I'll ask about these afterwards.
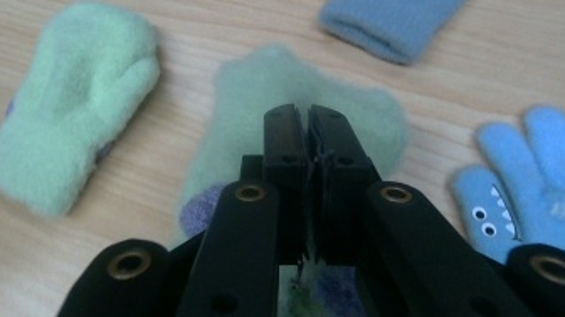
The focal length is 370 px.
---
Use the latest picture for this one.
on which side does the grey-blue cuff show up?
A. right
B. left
A

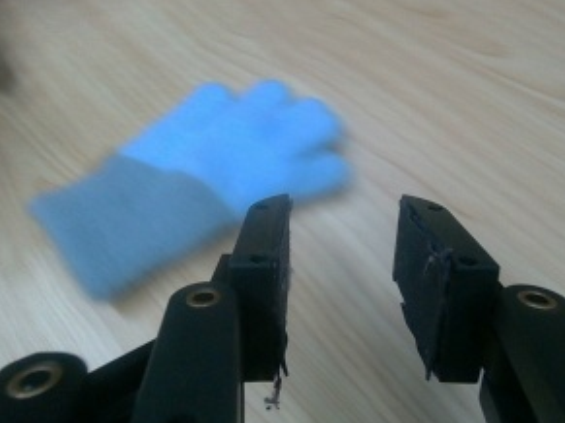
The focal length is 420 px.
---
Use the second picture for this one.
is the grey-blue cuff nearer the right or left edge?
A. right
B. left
B

